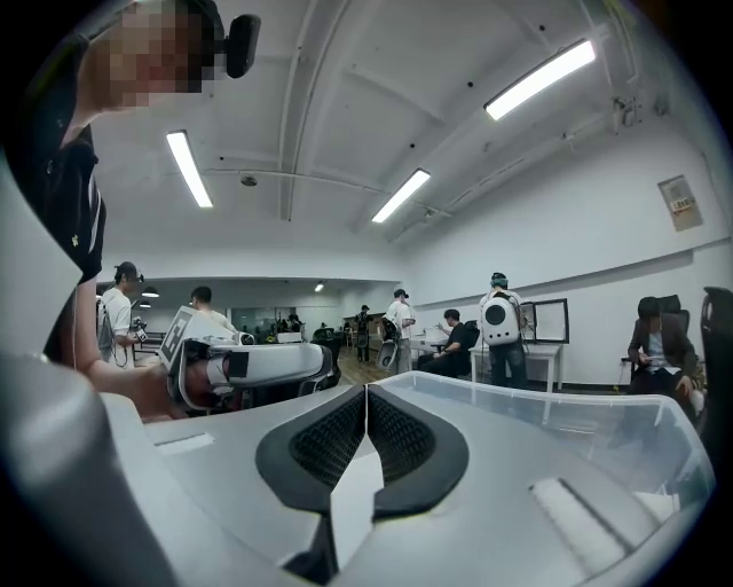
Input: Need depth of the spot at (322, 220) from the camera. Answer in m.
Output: 3.565 m
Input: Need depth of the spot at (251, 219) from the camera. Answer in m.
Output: 2.908 m
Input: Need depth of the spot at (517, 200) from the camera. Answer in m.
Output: 1.875 m
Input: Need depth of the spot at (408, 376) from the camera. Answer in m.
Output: 0.499 m
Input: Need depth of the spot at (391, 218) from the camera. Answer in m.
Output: 3.619 m
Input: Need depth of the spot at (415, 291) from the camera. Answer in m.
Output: 4.132 m
